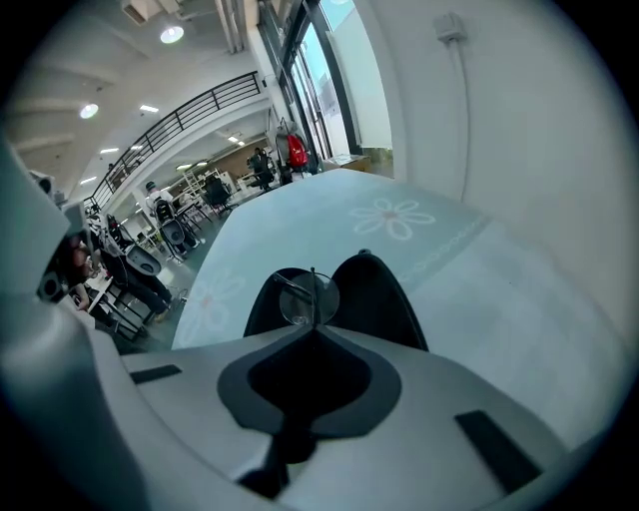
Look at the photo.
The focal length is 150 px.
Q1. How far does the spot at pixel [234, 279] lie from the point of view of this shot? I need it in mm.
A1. 254mm

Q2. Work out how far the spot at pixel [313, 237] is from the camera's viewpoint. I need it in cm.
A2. 28.3cm

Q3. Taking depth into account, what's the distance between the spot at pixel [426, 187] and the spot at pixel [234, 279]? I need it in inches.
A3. 32.2in

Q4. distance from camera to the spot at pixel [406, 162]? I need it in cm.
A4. 60.9cm

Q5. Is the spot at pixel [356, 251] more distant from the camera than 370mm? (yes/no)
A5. no

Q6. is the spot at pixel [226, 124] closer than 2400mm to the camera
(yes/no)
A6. no

